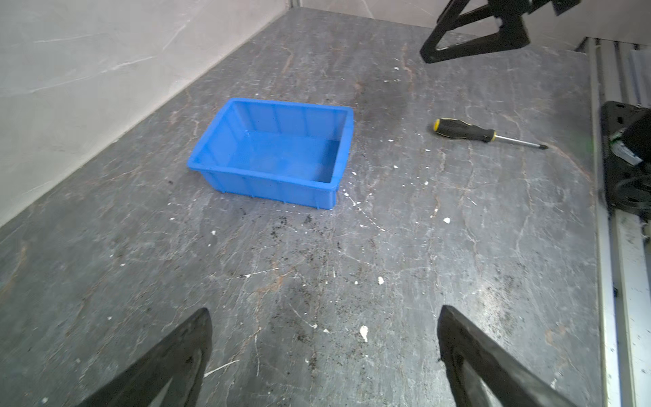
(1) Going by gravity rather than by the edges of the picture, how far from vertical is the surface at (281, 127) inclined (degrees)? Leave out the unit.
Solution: 1
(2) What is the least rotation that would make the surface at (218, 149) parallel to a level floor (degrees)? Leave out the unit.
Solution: 88
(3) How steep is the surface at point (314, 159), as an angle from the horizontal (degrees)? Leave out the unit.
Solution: 2
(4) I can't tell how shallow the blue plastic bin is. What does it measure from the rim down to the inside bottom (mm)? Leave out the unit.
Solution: 59
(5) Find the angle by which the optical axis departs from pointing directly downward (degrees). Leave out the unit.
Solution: 33
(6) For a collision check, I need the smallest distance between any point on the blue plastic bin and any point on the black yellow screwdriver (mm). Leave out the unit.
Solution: 138
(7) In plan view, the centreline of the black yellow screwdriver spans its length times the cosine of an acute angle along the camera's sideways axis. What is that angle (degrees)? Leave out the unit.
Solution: 15
